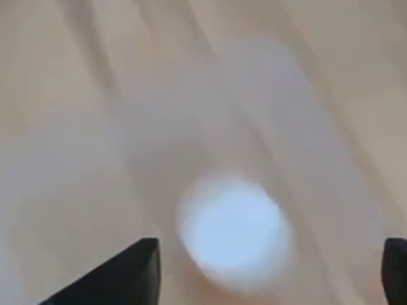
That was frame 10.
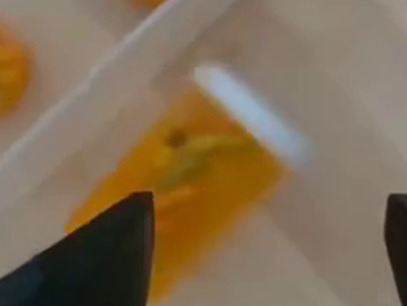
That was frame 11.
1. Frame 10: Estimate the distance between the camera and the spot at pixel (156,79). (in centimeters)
29.9 cm, roughly.
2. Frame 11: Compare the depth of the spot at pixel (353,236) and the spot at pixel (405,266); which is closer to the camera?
Should be the spot at pixel (405,266).
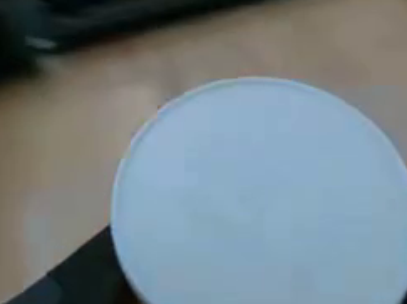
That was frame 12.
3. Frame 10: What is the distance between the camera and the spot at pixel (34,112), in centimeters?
Maybe 28.8 cm.
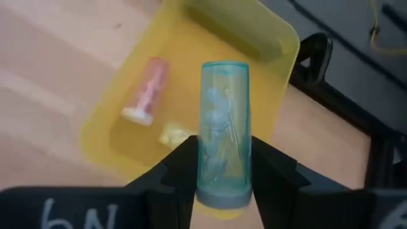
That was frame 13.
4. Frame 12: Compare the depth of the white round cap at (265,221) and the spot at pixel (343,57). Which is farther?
The more distant is the spot at pixel (343,57).
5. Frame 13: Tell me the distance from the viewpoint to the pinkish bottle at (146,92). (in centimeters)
I'd say 18.7 cm.
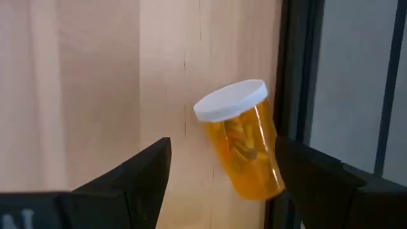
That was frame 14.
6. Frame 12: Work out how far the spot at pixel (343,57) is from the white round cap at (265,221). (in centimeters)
Estimated: 33.1 cm.
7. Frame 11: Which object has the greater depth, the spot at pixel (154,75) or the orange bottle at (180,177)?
the spot at pixel (154,75)
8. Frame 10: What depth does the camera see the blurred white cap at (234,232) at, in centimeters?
About 20.2 cm.
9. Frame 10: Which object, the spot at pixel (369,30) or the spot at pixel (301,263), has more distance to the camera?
The spot at pixel (369,30) sits farther back.
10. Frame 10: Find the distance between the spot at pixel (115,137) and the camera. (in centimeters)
28.4 cm from the camera.
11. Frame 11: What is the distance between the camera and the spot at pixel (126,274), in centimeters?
It's 8.6 cm away.
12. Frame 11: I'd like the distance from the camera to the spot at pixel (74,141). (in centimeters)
Roughly 18.6 cm from the viewpoint.
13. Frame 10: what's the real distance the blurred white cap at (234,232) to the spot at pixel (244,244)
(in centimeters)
Around 0.7 cm, point to point.
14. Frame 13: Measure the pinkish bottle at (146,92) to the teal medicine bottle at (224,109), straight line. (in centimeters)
Somewhere around 11.7 cm.
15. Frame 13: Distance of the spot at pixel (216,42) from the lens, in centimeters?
24.1 cm from the camera.
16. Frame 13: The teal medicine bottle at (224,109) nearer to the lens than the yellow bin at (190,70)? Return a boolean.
True
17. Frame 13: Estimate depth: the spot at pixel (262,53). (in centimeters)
Around 25.0 cm.
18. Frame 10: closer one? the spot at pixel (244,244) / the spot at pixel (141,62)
The spot at pixel (244,244) is the nearer one.
